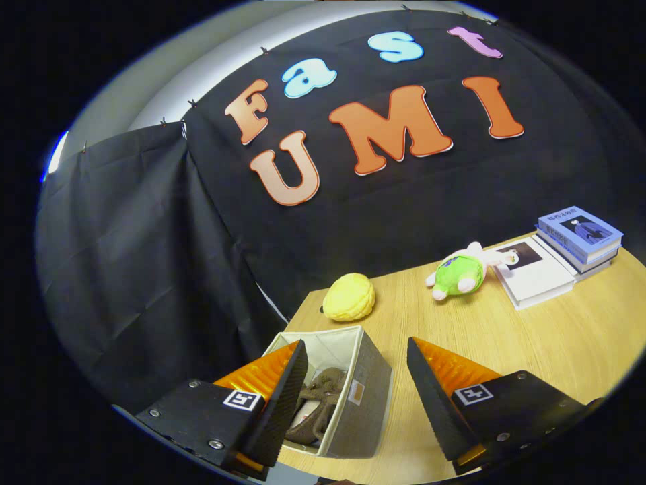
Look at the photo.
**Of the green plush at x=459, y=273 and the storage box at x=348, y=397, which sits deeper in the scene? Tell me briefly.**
The green plush.

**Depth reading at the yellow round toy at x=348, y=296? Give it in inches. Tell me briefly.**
22.2 in.

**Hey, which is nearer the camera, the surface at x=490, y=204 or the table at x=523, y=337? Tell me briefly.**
The table at x=523, y=337 is in front.

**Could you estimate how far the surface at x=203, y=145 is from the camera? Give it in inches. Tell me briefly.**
Approximately 37.8 in.

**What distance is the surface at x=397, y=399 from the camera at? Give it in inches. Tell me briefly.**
I'd estimate 11.1 in.

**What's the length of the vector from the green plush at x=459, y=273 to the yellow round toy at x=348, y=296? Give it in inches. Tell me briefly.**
It comes to 11.5 in.

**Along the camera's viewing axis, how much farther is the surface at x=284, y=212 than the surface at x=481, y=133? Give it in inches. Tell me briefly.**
16.9 in more distance.

